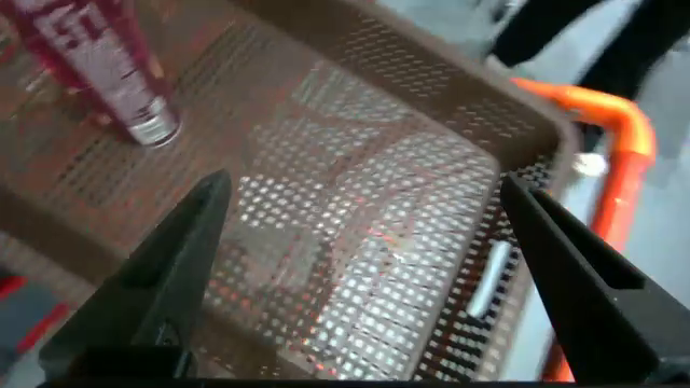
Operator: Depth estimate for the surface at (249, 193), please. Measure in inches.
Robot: 14.4 inches.
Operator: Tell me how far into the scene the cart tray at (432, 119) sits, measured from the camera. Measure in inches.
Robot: 16.8 inches.
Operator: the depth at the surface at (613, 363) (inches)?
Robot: 2.8 inches.
